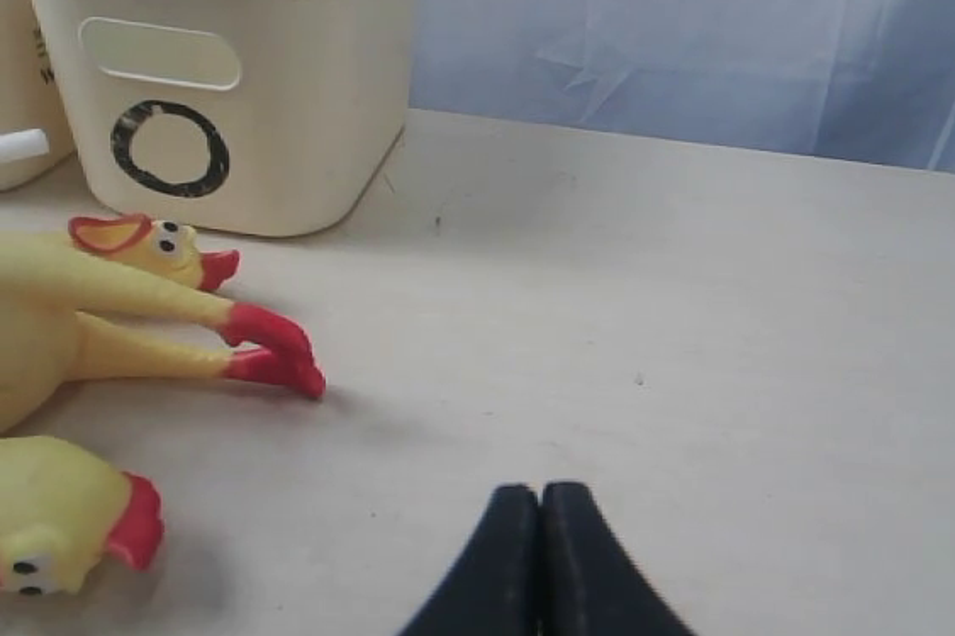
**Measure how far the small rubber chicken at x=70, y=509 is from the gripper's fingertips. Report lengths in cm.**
22.3 centimetres

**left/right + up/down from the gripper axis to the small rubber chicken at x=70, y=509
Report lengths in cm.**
15.3 centimetres to the left / 8.3 centimetres down

